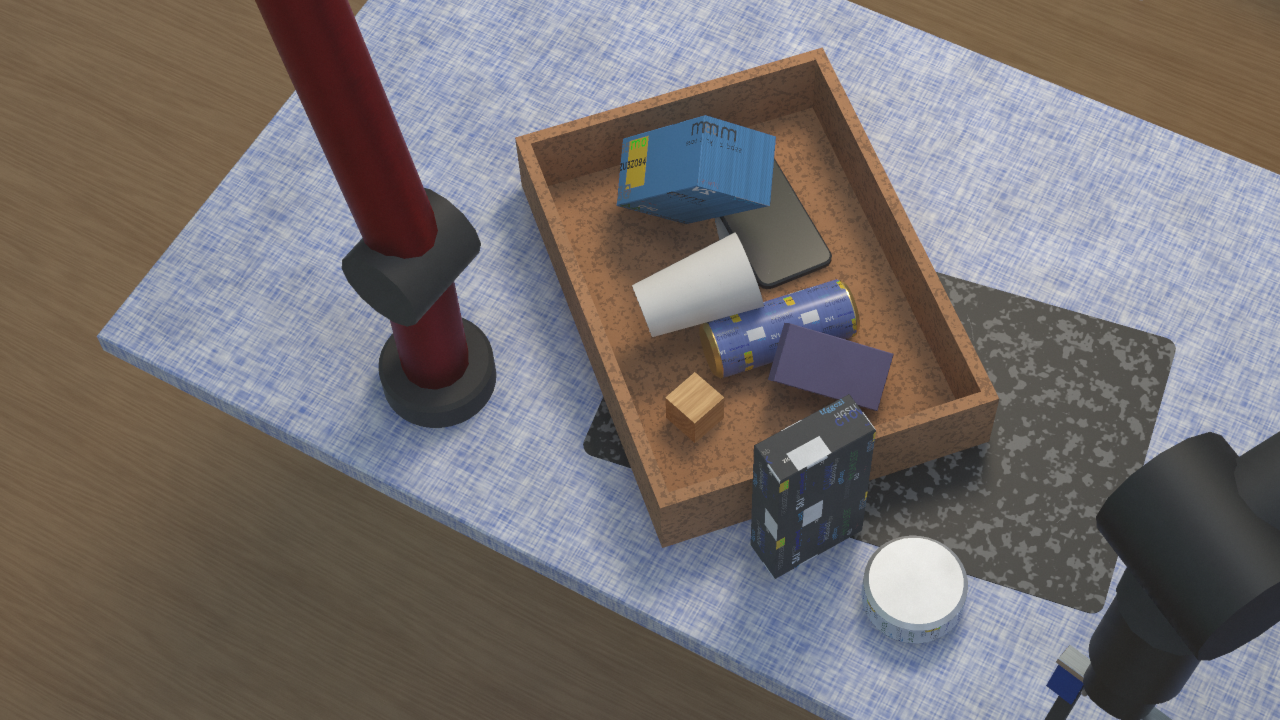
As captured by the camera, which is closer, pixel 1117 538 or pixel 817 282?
pixel 1117 538

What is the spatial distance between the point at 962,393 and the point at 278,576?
3.903 ft

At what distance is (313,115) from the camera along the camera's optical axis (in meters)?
1.498

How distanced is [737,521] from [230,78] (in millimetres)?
1615

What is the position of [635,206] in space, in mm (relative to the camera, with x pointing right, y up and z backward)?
(-4, 138, -1855)

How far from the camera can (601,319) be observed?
1855 mm

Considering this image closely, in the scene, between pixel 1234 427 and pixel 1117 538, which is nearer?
pixel 1117 538

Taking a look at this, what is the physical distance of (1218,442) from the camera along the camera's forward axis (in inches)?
52.17

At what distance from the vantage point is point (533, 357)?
184.2 cm

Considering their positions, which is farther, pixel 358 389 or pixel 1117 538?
pixel 358 389

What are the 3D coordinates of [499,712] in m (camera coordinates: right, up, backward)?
(-0.175, -0.439, -2.563)

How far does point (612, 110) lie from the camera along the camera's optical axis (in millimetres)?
1885

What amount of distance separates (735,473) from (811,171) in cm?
37.1

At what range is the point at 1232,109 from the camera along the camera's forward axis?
3.002 meters

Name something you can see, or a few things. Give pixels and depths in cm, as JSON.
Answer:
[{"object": "box", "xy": [811, 485], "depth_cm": 160.7}, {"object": "cube", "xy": [694, 407], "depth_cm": 176.4}]

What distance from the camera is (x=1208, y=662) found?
65.89 inches

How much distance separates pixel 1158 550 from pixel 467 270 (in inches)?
31.13

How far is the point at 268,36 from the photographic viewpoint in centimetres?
313.0
